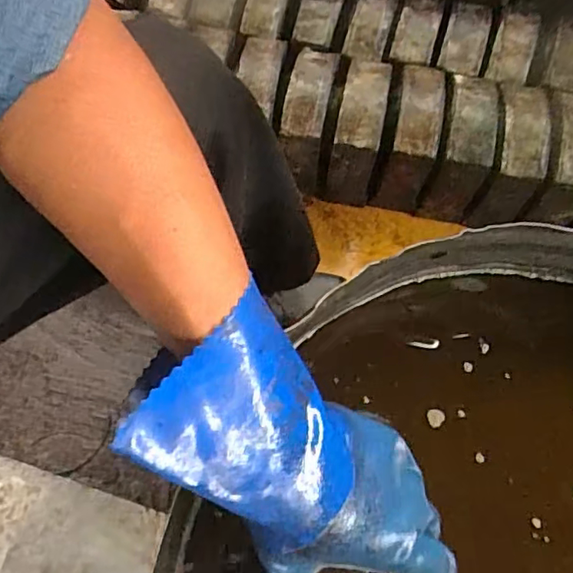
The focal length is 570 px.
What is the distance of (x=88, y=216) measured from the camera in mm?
275

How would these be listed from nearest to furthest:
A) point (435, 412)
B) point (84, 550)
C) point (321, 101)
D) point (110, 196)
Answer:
point (110, 196) → point (435, 412) → point (84, 550) → point (321, 101)

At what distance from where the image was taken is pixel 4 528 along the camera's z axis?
0.724 m

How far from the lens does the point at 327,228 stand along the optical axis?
3.094 ft

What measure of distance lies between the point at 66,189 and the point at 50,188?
10 mm

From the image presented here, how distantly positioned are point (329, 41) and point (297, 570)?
787mm

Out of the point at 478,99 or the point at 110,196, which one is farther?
the point at 478,99

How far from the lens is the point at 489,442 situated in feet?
1.585

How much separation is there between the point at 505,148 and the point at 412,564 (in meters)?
0.619

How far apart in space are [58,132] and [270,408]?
165mm

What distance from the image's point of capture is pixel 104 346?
82.3 cm

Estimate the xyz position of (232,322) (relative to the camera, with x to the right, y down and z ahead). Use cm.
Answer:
(-2.7, 1.8, 28.0)

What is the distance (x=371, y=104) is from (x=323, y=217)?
0.684 ft

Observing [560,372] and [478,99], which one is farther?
[478,99]

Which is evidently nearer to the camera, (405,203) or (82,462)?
(82,462)

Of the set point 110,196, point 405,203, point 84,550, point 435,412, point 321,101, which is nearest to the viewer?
point 110,196

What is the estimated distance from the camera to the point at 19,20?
0.232 meters

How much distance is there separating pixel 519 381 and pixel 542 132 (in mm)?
441

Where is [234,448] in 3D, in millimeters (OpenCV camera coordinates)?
(-25, 79, 280)

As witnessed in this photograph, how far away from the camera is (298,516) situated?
0.970 ft

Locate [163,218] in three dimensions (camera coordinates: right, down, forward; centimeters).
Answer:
(-6.0, -3.3, 27.6)

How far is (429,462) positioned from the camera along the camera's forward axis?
1.583 ft

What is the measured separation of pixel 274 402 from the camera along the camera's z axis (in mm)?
289
